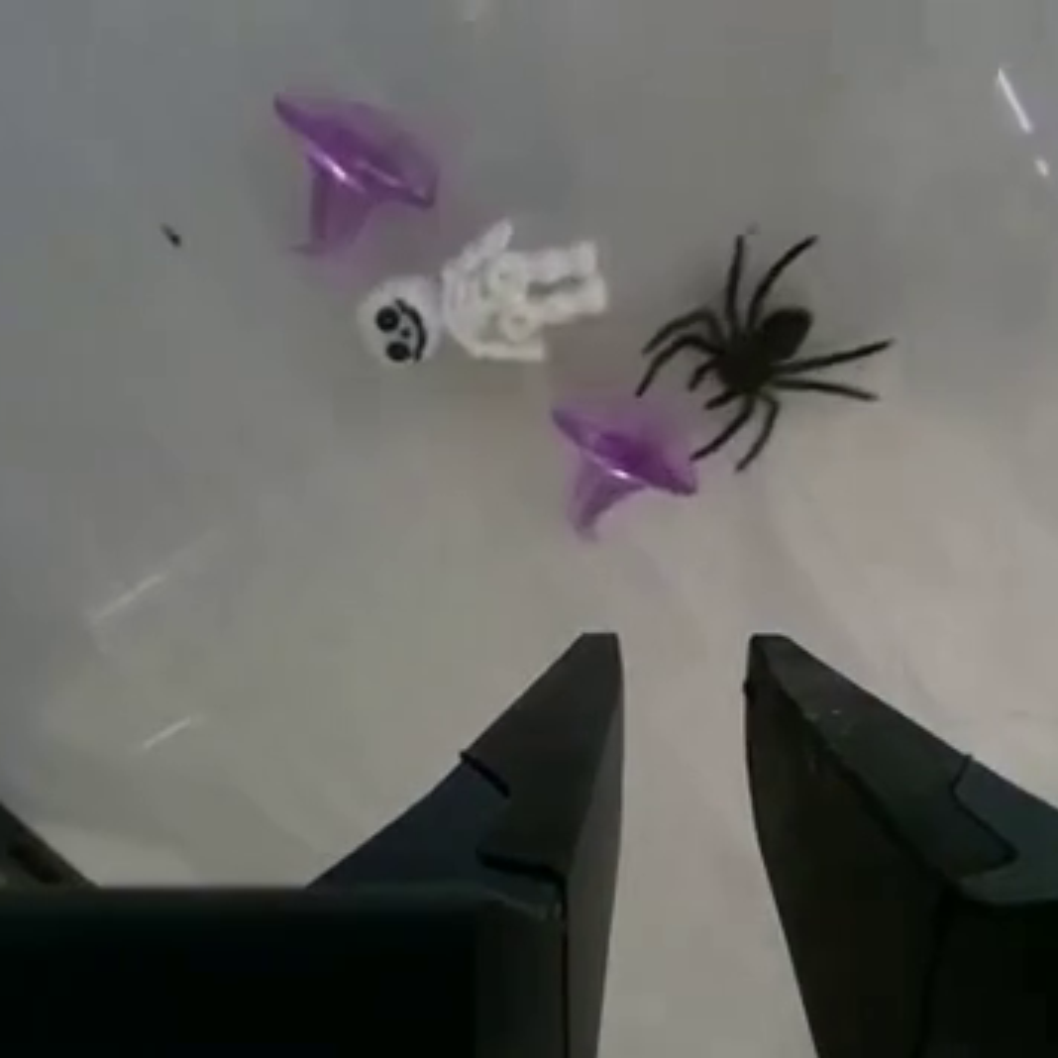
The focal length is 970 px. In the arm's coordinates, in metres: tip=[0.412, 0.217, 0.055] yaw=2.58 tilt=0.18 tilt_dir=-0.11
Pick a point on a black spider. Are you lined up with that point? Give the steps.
Black spider: pixel (747, 343)
Going straight down, the gripper lands at: (728, 512)
Offset right in the picture ≈ 0.001 m
Offset up in the picture ≈ 0.028 m
Picture right, in the arm's axes = (cos(yaw), sin(yaw)) = (cos(2.58), sin(2.58)) = (-0.846, 0.533)
Picture up, in the arm's axes = (-sin(yaw), cos(yaw)) = (-0.533, -0.846)
Move = offset right · picture right + offset up · picture up = 0.001 · (-0.846, 0.533) + 0.028 · (-0.533, -0.846) = (-0.016, -0.023) m
Target = tip + move = (0.412, 0.217) + (-0.016, -0.023) = (0.396, 0.194) m
Length of the move = √((-0.016)² + (-0.023)²) = 0.028 m
Lined up (within 0.02 m)? 0.028 ≥ 0.02, so no
